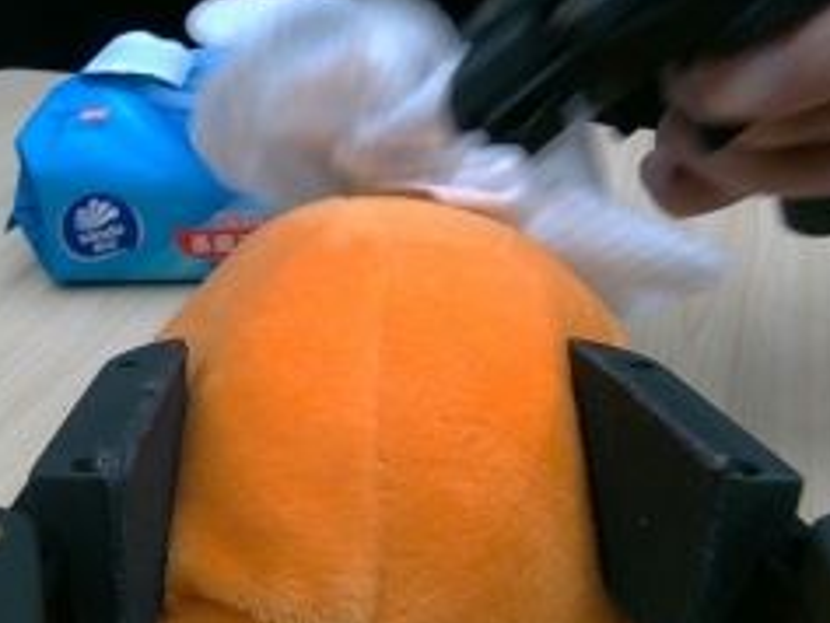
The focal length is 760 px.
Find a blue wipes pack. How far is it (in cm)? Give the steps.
Location: (131, 215)
Edges: (82, 72), (161, 282)
Size in pixels = √((161 − 82)² + (282 − 72)²) = 224 px
Actual size ≈ 9.6 cm
Distance = focal length × actual size / size in pixels = 760 × 9.6 / 224 = 32.6 cm
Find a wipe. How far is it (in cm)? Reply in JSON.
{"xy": [320, 124], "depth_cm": 14.7}
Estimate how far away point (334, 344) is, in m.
0.09
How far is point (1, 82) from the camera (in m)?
0.58
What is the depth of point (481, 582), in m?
0.08
